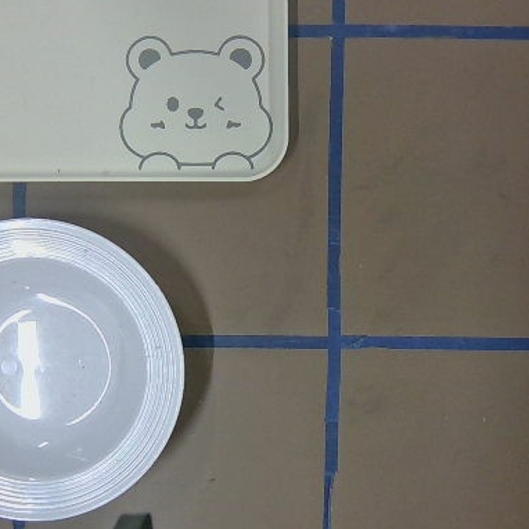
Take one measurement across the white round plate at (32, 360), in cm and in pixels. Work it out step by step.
Real size ≈ 22.3 cm
Edge pixels: (32, 219), (32, 519)
Size in the image = 519 − 219 = 300 px
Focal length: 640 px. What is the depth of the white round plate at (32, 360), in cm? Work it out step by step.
Depth = focal length × real size ÷ size in the image = 640 × 22.3 ÷ 300 = 47.6 cm
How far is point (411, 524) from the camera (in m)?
0.509
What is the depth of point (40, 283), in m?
0.487
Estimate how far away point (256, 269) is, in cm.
50.3
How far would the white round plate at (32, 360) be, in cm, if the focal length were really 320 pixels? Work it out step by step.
Depth = focal length × real size ÷ size in the image = 320 × 22.3 ÷ 300 = 23.8 cm
